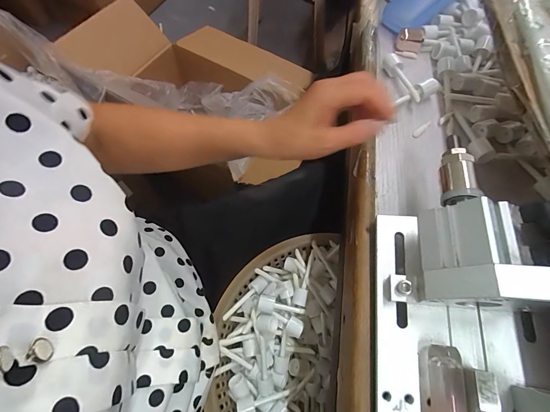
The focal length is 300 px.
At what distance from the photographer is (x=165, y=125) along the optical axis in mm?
291

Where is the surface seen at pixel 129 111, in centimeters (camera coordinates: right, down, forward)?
(-13.8, -9.2, 29.4)

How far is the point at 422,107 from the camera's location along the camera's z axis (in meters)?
0.35

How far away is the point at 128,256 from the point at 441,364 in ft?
0.73

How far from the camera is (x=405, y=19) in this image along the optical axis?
374mm

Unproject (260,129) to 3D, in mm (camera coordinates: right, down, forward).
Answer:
(-12, -70, 270)

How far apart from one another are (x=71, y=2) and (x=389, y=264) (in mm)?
1756

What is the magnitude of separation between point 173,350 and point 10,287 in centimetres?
14.0

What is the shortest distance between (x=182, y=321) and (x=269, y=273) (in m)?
0.18

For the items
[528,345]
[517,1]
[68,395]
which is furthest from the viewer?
[517,1]

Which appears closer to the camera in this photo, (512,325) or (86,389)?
(86,389)

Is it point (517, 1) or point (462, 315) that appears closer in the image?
point (462, 315)

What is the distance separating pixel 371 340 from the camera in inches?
9.22

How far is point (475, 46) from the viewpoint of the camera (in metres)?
0.36

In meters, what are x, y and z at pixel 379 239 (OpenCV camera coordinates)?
(0.094, 0.029, 0.260)

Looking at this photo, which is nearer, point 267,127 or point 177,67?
point 267,127

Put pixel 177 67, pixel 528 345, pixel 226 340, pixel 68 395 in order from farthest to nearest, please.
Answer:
pixel 177 67 > pixel 226 340 > pixel 528 345 > pixel 68 395

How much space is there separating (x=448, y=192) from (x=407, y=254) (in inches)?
2.44

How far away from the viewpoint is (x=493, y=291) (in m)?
0.17

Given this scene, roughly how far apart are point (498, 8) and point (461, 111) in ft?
0.35

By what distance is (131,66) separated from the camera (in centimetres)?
108.0

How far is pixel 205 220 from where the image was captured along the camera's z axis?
44.6cm

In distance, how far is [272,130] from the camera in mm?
264
